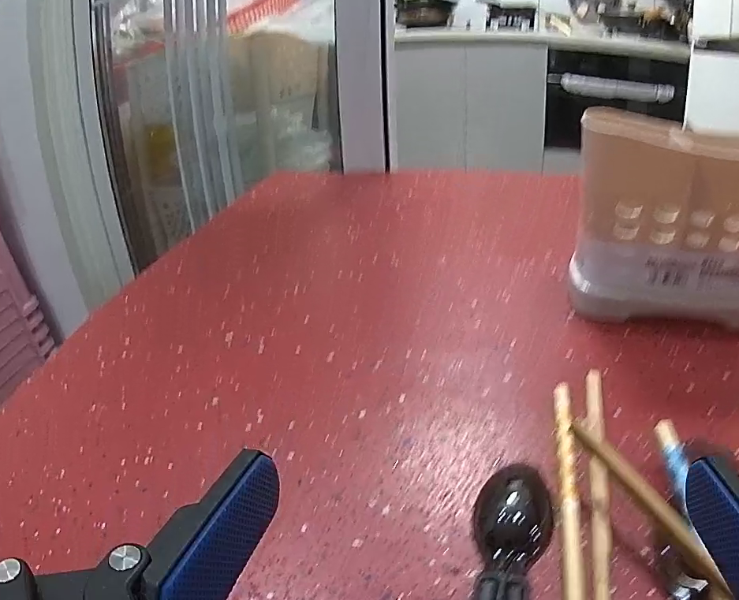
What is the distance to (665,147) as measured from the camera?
23.2cm

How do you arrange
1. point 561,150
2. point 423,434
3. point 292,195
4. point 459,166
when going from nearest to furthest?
point 423,434, point 292,195, point 561,150, point 459,166

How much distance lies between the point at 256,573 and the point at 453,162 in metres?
2.09

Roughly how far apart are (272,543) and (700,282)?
292mm

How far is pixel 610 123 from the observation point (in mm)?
288

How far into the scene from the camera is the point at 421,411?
0.25m

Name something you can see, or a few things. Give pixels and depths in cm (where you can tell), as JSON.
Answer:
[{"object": "tan utensil holder", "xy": [687, 225], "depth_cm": 24.9}, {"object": "glass sliding door", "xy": [207, 36]}, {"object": "black spoon", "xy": [514, 521], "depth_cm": 17.4}]

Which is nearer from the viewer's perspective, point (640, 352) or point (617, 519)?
point (617, 519)

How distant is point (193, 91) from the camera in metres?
0.77

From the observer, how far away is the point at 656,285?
27.8 centimetres

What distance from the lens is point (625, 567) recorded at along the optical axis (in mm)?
152

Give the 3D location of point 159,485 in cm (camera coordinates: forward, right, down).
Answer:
(22.5, -11.4, 9.3)

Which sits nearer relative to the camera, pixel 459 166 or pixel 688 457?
pixel 688 457

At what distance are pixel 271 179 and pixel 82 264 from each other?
0.63 metres

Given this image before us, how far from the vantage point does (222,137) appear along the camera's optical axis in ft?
2.64

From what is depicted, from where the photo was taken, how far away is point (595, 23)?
74.32 inches

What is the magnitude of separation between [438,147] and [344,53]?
1.53 m

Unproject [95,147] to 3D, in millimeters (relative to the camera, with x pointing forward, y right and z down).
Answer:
(919, -625, -329)
